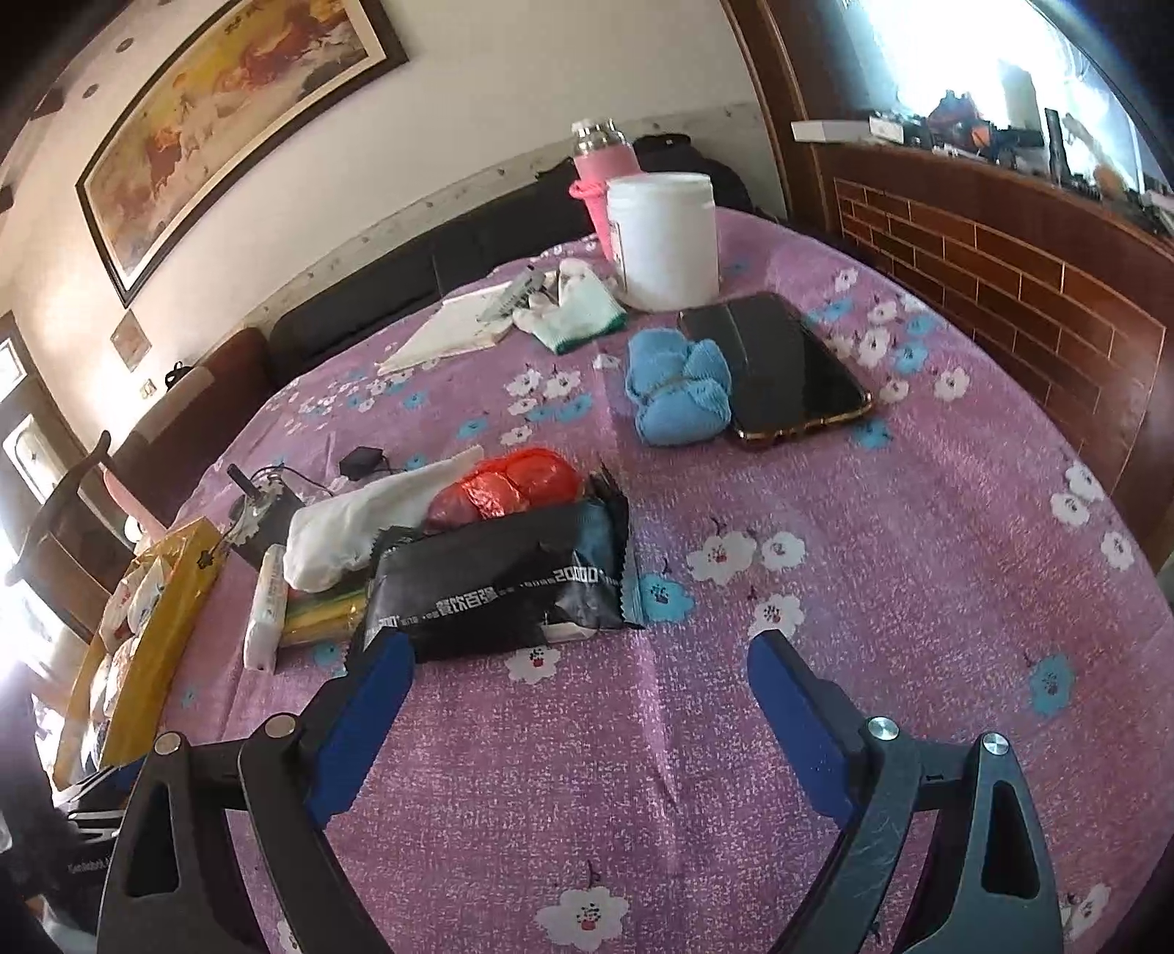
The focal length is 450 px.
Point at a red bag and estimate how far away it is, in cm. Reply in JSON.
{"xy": [519, 481], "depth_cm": 19.2}
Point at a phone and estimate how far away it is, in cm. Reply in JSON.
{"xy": [792, 389], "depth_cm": 20.9}
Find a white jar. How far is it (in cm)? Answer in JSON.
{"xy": [662, 216], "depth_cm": 26.8}
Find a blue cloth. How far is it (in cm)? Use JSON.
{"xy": [679, 382], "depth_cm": 20.1}
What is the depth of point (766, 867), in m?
0.086
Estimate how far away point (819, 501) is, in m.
0.168
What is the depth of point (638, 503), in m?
0.200
